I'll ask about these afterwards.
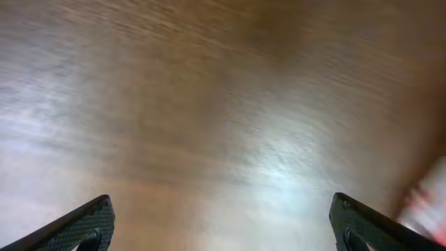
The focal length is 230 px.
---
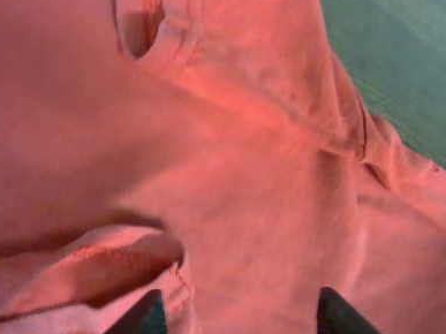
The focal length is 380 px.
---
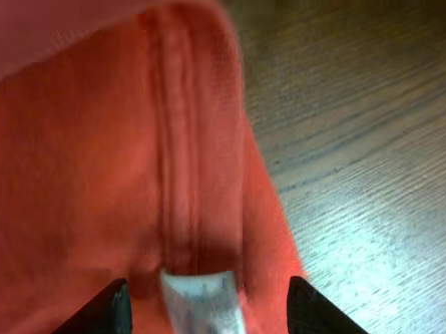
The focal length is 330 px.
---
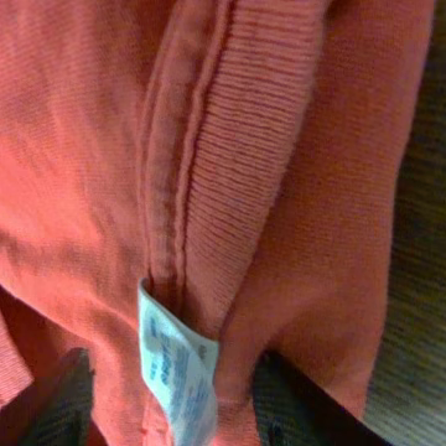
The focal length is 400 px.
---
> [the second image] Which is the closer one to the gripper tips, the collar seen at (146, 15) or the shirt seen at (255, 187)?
Of the collar seen at (146, 15) and the shirt seen at (255, 187), the manipulator's fingertips sit nearer to the shirt.
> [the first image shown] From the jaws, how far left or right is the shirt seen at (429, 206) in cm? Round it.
The lateral offset of the shirt seen at (429, 206) from the gripper fingertips is 15cm right.
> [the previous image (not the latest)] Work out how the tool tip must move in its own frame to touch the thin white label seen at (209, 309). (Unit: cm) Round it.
Using the gripper's own axes, the move from the fingertips to the thin white label seen at (209, 309) is 0cm left, 4cm down and 3cm forward.
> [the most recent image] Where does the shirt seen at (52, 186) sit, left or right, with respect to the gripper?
To center on the shirt seen at (52, 186), the arm must translate left.
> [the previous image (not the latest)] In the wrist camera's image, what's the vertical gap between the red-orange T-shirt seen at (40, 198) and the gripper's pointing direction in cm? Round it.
The up/down offset of the red-orange T-shirt seen at (40, 198) from the tool axis, in the end effector's frame, is 1cm up.
